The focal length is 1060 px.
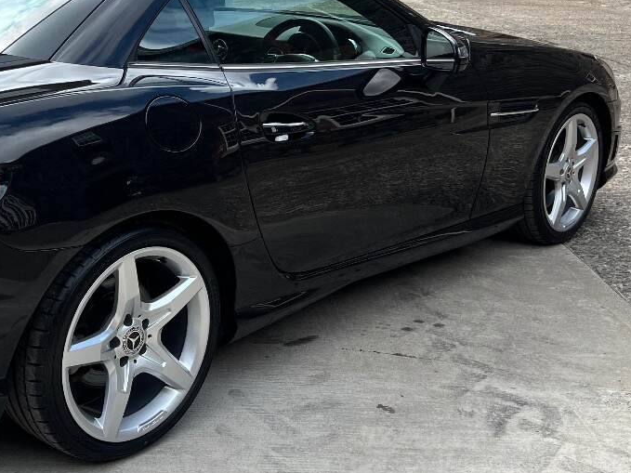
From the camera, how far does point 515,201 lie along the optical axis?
4546mm

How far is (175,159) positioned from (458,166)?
1499mm

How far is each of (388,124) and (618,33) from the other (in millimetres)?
9743

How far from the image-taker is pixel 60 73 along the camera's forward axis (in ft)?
9.23

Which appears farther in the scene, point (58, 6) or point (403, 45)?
point (403, 45)

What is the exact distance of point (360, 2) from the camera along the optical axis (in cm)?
383

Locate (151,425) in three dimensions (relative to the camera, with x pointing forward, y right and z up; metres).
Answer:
(3.00, -0.47, -0.53)

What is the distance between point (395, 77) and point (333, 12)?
315mm

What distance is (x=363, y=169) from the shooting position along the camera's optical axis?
3.59 m

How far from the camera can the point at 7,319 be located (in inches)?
99.6

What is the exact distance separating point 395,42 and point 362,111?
0.43m

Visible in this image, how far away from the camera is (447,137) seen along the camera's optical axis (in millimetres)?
3974

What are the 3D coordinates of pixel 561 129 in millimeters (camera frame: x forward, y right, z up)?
(4711, 1046, 464)

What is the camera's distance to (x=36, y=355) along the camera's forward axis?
2.62 metres

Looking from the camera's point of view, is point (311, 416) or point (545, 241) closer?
point (311, 416)

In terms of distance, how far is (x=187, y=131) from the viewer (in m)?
2.94

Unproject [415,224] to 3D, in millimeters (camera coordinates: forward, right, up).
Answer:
(3932, 358, 47)

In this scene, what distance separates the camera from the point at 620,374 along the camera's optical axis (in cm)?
366

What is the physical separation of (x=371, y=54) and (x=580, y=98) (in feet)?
4.71

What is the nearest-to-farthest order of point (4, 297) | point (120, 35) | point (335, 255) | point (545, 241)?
point (4, 297), point (120, 35), point (335, 255), point (545, 241)

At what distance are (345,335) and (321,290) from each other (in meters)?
0.32

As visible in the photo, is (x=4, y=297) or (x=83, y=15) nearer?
(x=4, y=297)

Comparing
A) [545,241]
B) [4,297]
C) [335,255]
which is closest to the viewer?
[4,297]
